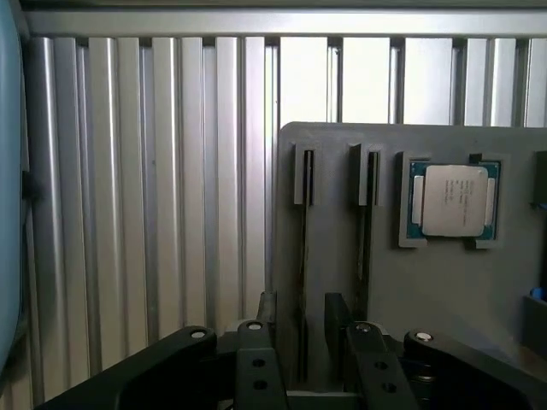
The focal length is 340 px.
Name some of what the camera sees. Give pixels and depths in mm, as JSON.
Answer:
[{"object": "ram", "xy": [304, 272], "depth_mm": 199}, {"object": "holder", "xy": [427, 300], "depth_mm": 215}]

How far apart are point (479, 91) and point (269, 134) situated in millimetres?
138

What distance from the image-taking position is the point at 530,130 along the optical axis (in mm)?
209

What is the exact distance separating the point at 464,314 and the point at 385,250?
0.222 feet

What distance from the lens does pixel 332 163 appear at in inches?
8.26

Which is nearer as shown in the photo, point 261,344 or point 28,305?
point 261,344

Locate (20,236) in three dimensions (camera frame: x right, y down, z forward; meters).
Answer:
(-0.142, 0.015, 0.187)

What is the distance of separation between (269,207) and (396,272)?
9.1cm

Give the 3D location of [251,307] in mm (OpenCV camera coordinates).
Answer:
(-14, 66, 223)

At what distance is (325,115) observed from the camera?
216 millimetres

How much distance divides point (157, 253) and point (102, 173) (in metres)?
0.063

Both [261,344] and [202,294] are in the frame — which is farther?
[202,294]

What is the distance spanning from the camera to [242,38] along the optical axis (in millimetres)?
215

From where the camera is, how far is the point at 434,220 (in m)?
0.198

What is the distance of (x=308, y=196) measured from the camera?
183 mm

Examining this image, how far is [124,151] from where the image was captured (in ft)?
0.718

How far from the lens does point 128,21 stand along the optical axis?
21.3 cm
